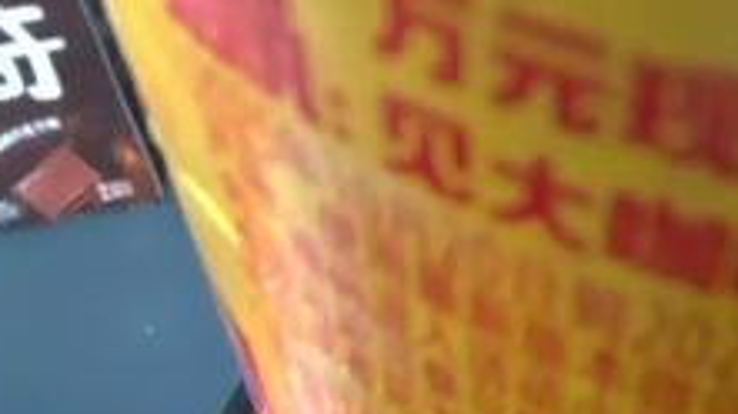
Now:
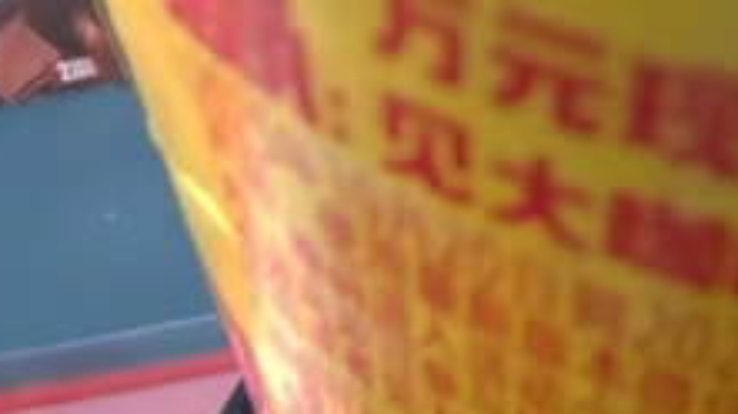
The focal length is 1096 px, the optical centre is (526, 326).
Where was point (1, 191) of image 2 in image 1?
[46, 307]
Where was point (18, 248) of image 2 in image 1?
[63, 362]
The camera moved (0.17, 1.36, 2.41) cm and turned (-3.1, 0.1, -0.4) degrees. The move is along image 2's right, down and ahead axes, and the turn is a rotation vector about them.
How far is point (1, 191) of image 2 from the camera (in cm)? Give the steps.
Same point in image 1: (46, 307)
Lens distortion: small
With the camera's turn undone = (46, 307) rotated by (3.1, -0.1, 0.4) degrees = (43, 244)
Disparity in y = 244 - 191 = 53 px
Pixels from centre = 244 - 326 = -82 px
Depth = (focal length * move down - pixels from centre * move ahead) / disparity = (1096 * 1.36 - (-82) * 2.41) / 53 = (1490.56 - (-197.62)) / 53 = 1688.18 / 53 = 31.9 cm
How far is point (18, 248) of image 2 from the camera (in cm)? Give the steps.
Same point in image 1: (63, 362)
Lens distortion: small
With the camera's turn undone = (63, 362) rotated by (3.1, -0.1, 0.4) degrees = (61, 299)
Disparity in y = 299 - 248 = 51 px
Pixels from centre = 299 - 326 = -27 px
Depth = (focal length * move down - pixels from centre * move ahead) / disparity = (1096 * 1.36 - (-27) * 2.41) / 51 = (1490.56 - (-65.07)) / 51 = 1555.63 / 51 = 30.5 cm
